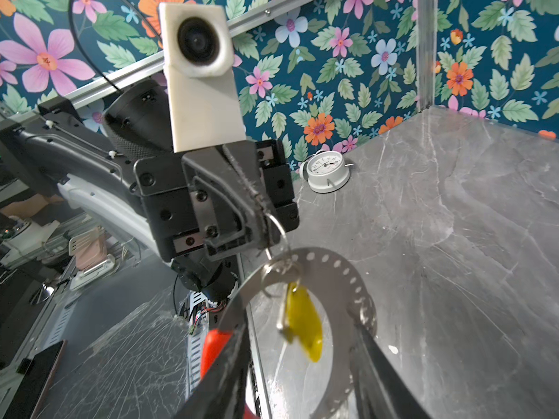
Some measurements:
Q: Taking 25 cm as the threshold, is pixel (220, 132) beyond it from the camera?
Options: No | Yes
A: No
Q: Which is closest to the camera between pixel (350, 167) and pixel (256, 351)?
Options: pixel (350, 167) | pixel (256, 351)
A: pixel (256, 351)
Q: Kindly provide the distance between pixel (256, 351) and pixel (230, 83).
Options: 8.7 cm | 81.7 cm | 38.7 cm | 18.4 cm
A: 38.7 cm
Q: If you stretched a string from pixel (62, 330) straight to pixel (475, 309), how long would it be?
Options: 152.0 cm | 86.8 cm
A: 86.8 cm
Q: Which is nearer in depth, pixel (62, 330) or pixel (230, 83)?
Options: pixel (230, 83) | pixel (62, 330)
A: pixel (230, 83)
